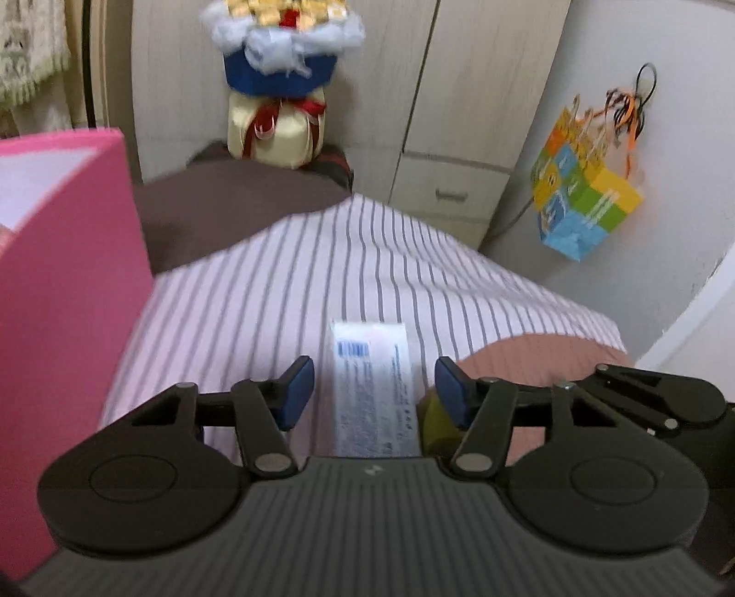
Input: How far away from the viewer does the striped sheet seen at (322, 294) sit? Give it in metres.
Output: approx. 0.222 metres
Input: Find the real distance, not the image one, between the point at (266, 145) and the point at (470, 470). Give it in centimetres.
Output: approx. 61.3 centimetres
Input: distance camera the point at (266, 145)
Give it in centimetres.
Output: approx. 56.1 centimetres
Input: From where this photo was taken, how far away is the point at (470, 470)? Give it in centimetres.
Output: approx. 5.7 centimetres
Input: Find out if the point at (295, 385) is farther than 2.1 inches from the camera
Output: yes
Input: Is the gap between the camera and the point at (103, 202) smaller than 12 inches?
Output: yes
